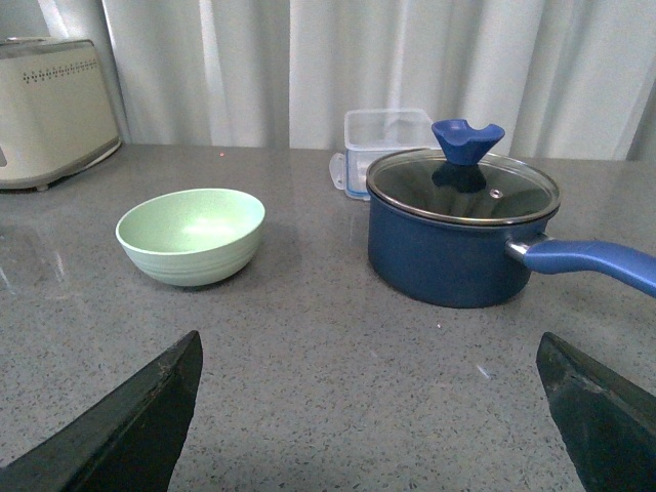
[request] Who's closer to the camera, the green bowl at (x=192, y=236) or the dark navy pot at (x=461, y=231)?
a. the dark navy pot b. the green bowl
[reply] a.
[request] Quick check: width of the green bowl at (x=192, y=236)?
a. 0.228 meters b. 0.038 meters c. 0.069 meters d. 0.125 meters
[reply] d.
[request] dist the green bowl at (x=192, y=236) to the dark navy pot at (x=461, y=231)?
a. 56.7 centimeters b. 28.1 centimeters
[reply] b.
